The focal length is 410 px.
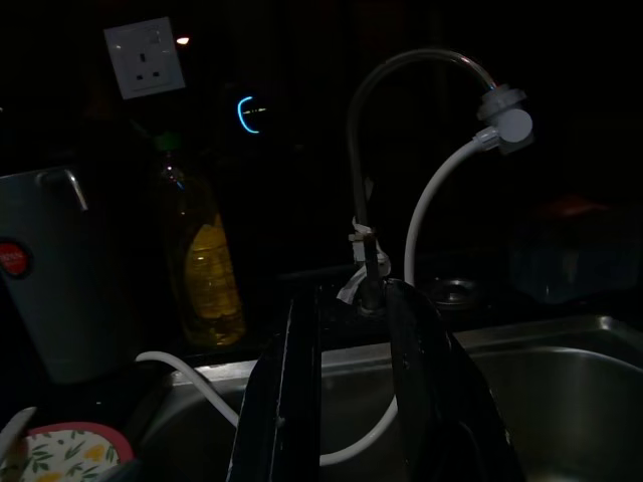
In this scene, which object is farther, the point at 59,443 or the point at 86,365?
the point at 86,365

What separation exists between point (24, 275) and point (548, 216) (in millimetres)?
567

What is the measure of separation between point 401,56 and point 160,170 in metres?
0.287

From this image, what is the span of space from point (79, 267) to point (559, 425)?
54.9 cm

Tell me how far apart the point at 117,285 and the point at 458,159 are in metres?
0.395

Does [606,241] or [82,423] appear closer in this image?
[82,423]

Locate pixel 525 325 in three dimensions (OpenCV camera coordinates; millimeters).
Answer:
(235, 109, 468)

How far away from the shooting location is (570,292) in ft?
1.549

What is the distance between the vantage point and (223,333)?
20.02 inches

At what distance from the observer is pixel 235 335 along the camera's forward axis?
0.509 m

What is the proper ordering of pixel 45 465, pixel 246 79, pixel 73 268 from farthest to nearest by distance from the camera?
pixel 246 79, pixel 73 268, pixel 45 465

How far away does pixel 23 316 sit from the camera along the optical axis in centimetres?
44.5

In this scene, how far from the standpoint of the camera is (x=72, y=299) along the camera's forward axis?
0.434 m

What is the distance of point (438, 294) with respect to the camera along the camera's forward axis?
51.9 cm

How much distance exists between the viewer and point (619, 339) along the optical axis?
43.2 cm

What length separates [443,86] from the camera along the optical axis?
0.492m

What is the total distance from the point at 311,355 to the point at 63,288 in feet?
1.458

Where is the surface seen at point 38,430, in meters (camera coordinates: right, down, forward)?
(-0.251, 0.177, 0.360)

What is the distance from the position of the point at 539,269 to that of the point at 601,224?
81 millimetres

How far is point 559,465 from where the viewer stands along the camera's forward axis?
45.4 centimetres

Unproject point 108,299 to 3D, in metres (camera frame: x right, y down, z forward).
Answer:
(-0.241, 0.078, 0.458)

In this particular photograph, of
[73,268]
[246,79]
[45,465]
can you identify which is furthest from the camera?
[246,79]
